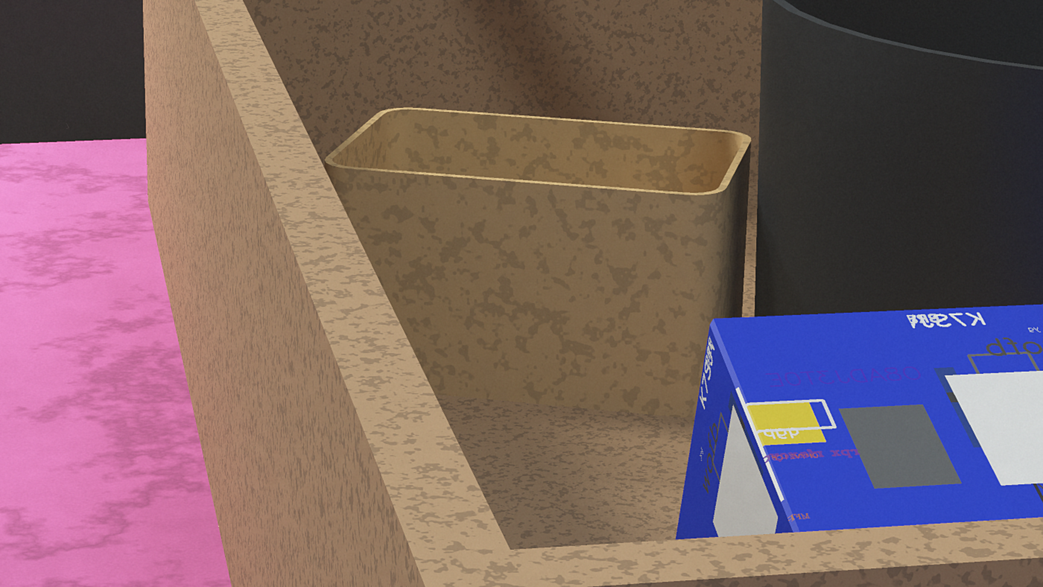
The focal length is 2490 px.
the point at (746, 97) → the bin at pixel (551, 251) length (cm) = 25
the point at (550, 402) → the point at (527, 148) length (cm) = 9
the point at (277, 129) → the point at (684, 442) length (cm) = 20
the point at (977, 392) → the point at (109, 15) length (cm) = 65
